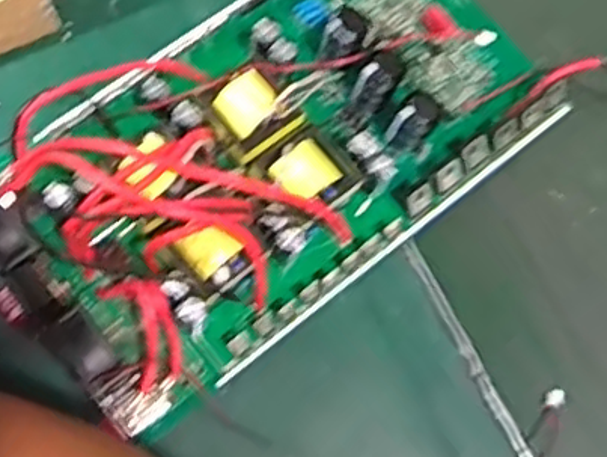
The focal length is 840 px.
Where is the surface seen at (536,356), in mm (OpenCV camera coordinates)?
(136, 75, 502)

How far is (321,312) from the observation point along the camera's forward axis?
484mm

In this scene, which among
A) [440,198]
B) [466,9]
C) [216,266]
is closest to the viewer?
[216,266]

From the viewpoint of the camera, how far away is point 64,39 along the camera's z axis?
515 mm

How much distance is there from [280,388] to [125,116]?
0.18 metres

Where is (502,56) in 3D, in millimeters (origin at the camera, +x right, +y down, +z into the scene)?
(125, -108, 542)

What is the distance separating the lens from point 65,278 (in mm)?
467

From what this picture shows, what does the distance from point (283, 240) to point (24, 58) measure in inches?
7.97

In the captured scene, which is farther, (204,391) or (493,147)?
(493,147)

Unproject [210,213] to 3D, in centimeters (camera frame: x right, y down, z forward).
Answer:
(-4.9, -0.8, 43.8)

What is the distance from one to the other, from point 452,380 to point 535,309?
0.07 m

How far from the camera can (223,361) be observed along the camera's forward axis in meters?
0.47

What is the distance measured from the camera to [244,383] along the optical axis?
1.530ft

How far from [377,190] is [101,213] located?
16.8 centimetres

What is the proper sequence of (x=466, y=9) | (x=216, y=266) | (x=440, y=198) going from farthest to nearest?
1. (x=466, y=9)
2. (x=440, y=198)
3. (x=216, y=266)

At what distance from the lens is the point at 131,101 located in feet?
1.56

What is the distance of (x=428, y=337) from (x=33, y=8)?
0.30 meters

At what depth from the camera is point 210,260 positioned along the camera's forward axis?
17.61 inches

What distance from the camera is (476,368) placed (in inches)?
19.28

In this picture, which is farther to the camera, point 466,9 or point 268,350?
point 466,9

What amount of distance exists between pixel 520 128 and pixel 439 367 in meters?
0.15

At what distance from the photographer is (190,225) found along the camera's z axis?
0.44 meters
